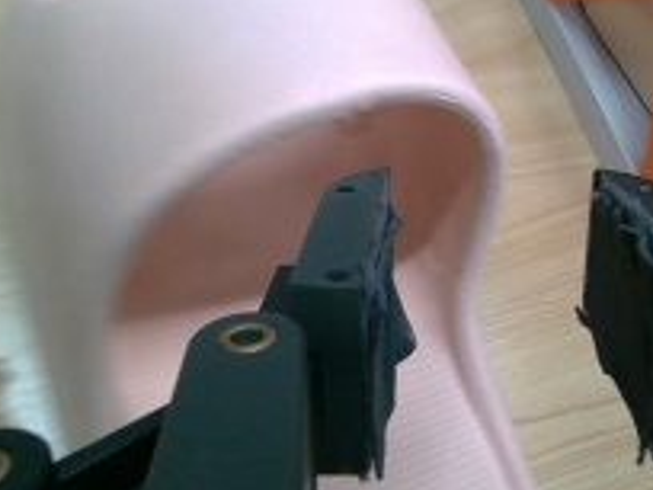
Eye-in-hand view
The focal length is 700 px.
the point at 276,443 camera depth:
59 millimeters.
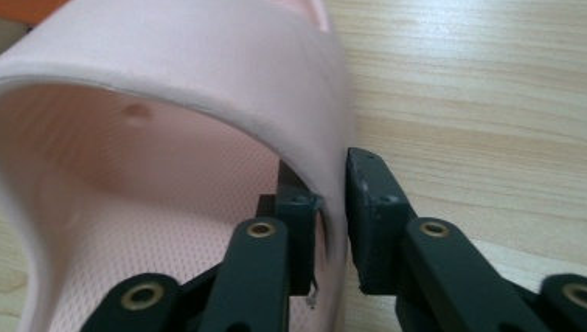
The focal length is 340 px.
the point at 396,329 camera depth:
117 millimeters.
